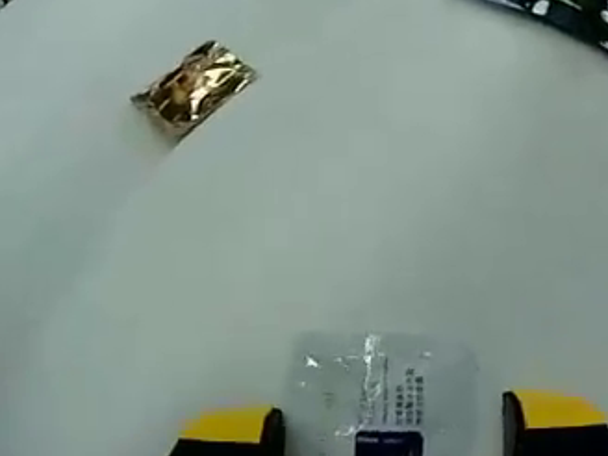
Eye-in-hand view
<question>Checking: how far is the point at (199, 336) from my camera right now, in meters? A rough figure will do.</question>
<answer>About 0.15 meters.</answer>
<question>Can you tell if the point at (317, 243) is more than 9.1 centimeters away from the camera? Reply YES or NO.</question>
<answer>YES.</answer>
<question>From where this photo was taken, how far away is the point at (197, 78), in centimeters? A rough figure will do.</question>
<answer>Roughly 22 centimeters from the viewpoint.</answer>
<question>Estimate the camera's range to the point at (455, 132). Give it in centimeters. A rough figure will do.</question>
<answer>About 16 centimeters from the camera.</answer>
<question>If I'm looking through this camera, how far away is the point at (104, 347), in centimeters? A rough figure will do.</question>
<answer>About 16 centimeters from the camera.</answer>
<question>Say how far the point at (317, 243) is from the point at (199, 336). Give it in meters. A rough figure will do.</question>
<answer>That's roughly 0.06 meters.</answer>
